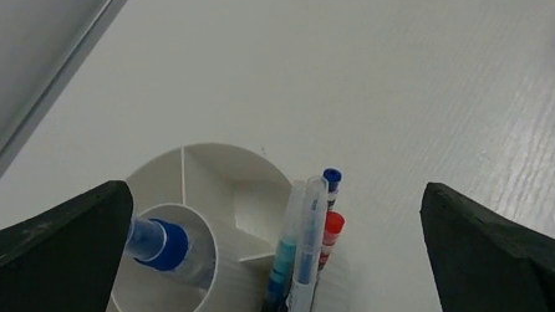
How much reach is still needed along the approach axis to get level with the blue pen near [309, 243]? about 15 millimetres
Is the blue pen near [309, 243] found on the right side of the jaws from the camera's view? Return a boolean. true
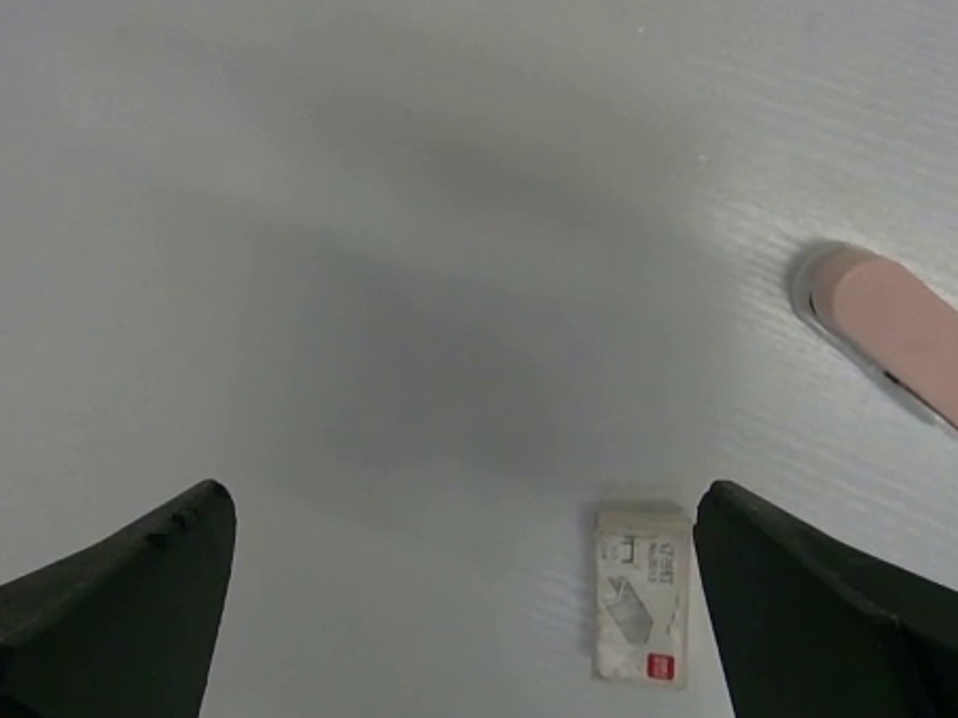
How much reach is still needed along the approach axis to get level with the pink eraser? about 71 millimetres
Is the pink eraser found on the right side of the jaws from the camera's view? Return a boolean. true
